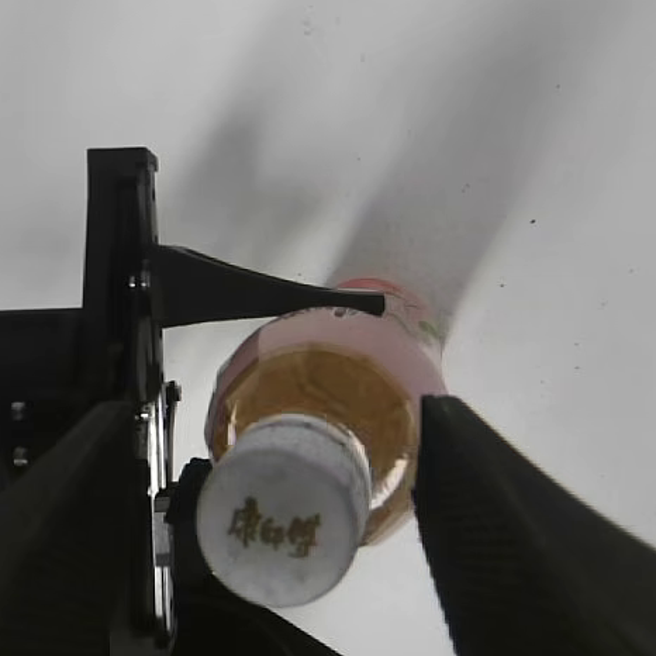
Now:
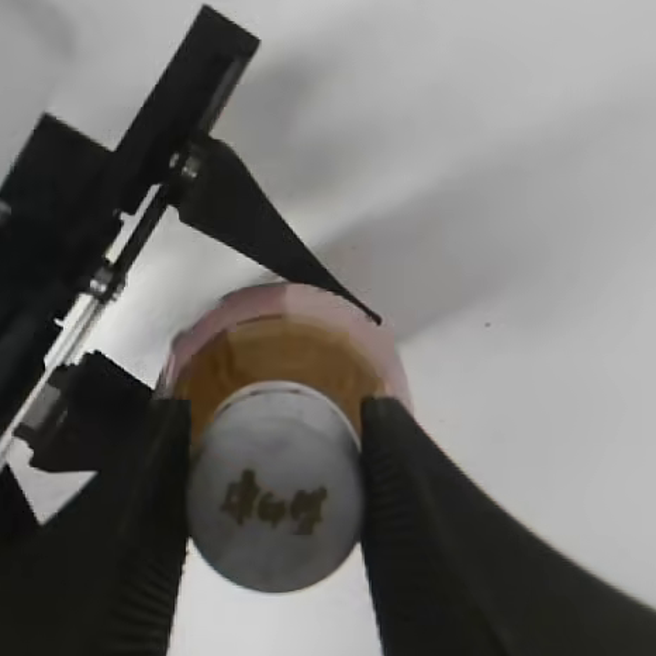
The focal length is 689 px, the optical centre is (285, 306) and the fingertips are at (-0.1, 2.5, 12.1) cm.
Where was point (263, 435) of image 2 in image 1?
[261, 467]
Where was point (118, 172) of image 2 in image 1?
[94, 318]
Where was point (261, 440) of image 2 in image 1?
[259, 472]
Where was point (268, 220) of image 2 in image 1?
[237, 276]
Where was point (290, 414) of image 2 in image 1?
[284, 447]
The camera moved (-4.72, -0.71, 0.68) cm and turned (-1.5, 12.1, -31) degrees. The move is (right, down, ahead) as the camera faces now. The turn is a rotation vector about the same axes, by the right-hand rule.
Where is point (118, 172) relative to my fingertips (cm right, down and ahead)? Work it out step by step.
Match in image 1: (94, 318)
Lens distortion: small
Corrected for the turn = (94, 318) rotated by (1.5, -12.1, 31) degrees = (-39, 152)
Disparity in x = -39 - 118 = -157 px
Pixels from centre = -39 - 285 = -324 px
Depth = (focal length * move right - pixels from centre * move ahead) / disparity = (689 * (-4.72) - (-324) * 0.68) / (-157) = (-3252.08 - (-220.32)) / (-157) = -3031.76 / (-157) = 19.3 cm
Right of the camera = (x - centre x) * depth / focal length = (118 - 285) * 19.3 / 689 = -4.7 cm
Down from the camera = (y - centre y) * depth / focal length = (172 - 306) * 19.3 / 689 = -3.8 cm
From the fingertips = (right, down, depth) - fingertips = (-4.7, -3.8, 19.3) - (-0.1, 2.5, 12.1) = (-4.6, -6.3, 7.2) cm
Between the fingers? no
